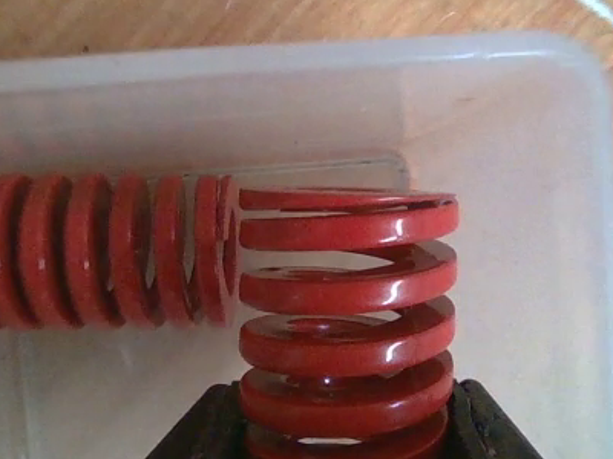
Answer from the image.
Camera distance of point (x=296, y=40) (inches)? Number only. Answer: 5.2
Range to point (x=249, y=35) (inches)? Number only. Answer: 5.2
distance from camera to point (x=474, y=442) (inches)? Number only. Answer: 2.8
the depth at point (x=587, y=338) (inches)? Number only. Answer: 5.5
Compute the depth of point (x=521, y=265) in camera coordinates. [inches] Number only. Answer: 5.5
Please determine how far apart point (x=249, y=35) and point (x=587, y=338) are. [inches] Number only. Answer: 4.2
How long would a straight line from point (x=514, y=308) to point (x=112, y=34) be (inches)? Number only. Answer: 4.4
